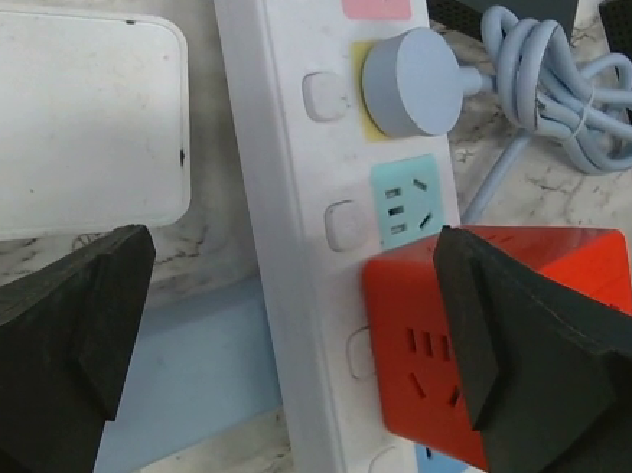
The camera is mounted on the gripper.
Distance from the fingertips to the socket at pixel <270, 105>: 2 inches.
